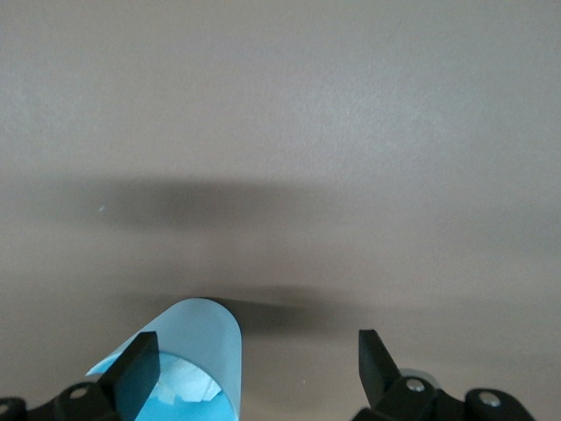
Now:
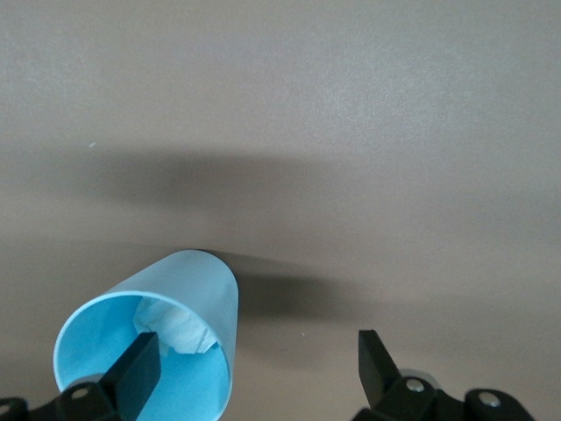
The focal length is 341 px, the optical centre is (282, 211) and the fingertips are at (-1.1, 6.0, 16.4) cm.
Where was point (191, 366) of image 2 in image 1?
[198, 412]
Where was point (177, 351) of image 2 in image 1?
[184, 399]
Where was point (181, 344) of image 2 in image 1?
[188, 392]
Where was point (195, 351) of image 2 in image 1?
[201, 399]
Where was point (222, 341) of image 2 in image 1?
[227, 388]
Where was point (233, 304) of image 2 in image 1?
[237, 347]
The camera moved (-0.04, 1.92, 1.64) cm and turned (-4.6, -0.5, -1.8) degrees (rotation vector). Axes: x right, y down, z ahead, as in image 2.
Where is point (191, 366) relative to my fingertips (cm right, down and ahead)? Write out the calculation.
In image 1: (198, 412)
Lens distortion: too large to triangulate
Estimated depth ≈ 19.0 cm
Right of the camera = (x - centre x) · depth / focal length = (191 - 282) · 19.0 / 341 = -5.1 cm
Down from the camera = (y - centre y) · depth / focal length = (366 - 211) · 19.0 / 341 = 8.6 cm
From the fingertips = (right, down, depth) - fingertips = (-5.1, 8.6, 19.0) - (-1.1, 6.0, 16.4) = (-4.0, 2.6, 2.6) cm
Between the fingers? no
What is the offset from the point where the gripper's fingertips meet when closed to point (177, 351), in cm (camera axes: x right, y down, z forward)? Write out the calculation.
In image 1: (184, 399)
Lens distortion: small, but the point shifts too little to triangulate reliably
Estimated depth ≈ 20.3 cm
Right of the camera = (x - centre x) · depth / focal length = (177 - 282) · 20.3 / 341 = -6.3 cm
Down from the camera = (y - centre y) · depth / focal length = (351 - 211) · 20.3 / 341 = 8.3 cm
From the fingertips = (right, down, depth) - fingertips = (-6.3, 8.3, 20.3) - (-1.1, 6.0, 16.4) = (-5.2, 2.3, 3.9) cm
Between the fingers? no
